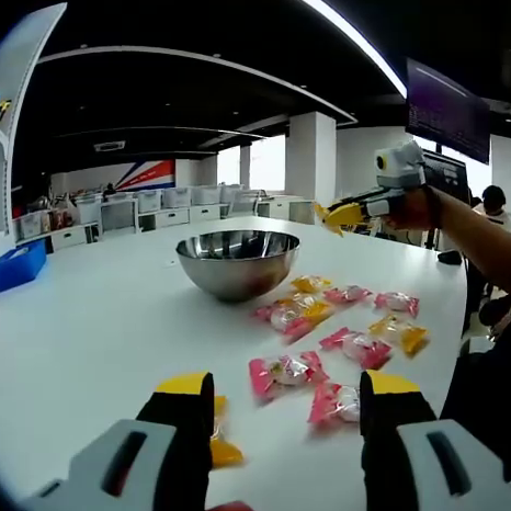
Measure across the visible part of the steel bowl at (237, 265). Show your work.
Physical size ≈ 15.3 cm
Edge pixels: (182, 265), (291, 265)
Apparent size = 291 - 182 = 109 px
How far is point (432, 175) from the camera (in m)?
0.830
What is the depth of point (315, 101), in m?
3.561
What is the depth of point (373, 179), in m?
4.481
